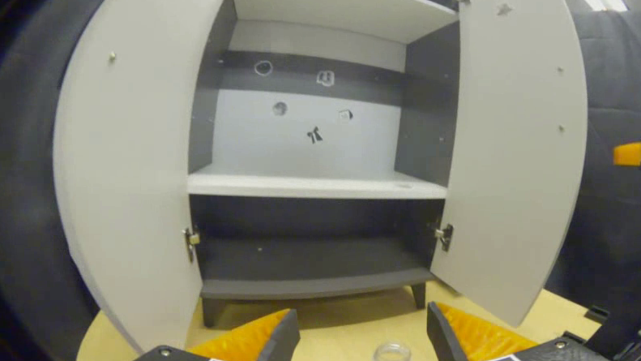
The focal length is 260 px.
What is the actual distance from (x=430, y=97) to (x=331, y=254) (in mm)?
471

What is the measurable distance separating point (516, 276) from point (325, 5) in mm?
696

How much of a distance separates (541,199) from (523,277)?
13.7cm

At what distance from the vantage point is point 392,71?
63.4 cm

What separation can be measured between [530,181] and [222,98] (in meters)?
0.657

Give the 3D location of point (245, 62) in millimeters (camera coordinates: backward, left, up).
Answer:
(-572, 200, 330)

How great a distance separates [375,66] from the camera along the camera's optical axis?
625mm

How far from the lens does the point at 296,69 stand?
1.956 ft

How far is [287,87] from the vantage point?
1.976ft

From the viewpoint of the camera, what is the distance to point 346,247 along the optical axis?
1.987ft

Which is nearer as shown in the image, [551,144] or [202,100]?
[551,144]

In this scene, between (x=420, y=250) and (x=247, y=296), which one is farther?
(x=420, y=250)

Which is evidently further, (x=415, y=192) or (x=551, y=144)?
(x=415, y=192)

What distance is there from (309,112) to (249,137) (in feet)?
0.535

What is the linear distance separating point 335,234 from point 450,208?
33.5 centimetres

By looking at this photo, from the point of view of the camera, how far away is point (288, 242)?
621mm

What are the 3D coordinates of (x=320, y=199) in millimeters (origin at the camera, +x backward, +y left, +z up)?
(-658, 1, -56)

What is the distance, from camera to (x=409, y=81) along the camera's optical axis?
0.616 m

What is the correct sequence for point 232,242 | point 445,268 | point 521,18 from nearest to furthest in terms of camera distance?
point 521,18 < point 445,268 < point 232,242

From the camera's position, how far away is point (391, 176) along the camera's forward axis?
0.593 metres

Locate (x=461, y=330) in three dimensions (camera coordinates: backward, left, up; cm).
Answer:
(-9.5, -6.7, -8.6)

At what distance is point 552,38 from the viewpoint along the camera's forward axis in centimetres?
19.6

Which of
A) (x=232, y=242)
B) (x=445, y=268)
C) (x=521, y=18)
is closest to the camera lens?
(x=521, y=18)
